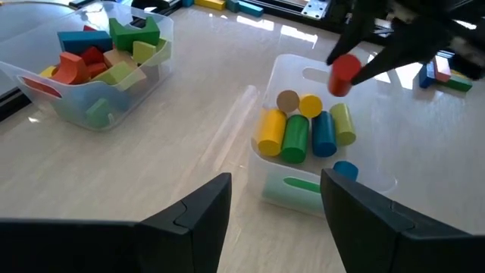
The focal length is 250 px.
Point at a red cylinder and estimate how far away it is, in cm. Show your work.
Position in the image: (344, 73)
Opposite edges: (332, 93), (352, 54)
Size in pixels = √((352 − 332)² + (93 − 54)²) = 44 px
Real size ≈ 4.3 cm
Distance = focal length × real size / size in pixels = 250 × 4.3 / 44 = 24.4 cm
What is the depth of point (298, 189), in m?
0.25
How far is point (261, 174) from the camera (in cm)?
25.4
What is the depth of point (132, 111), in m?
0.35
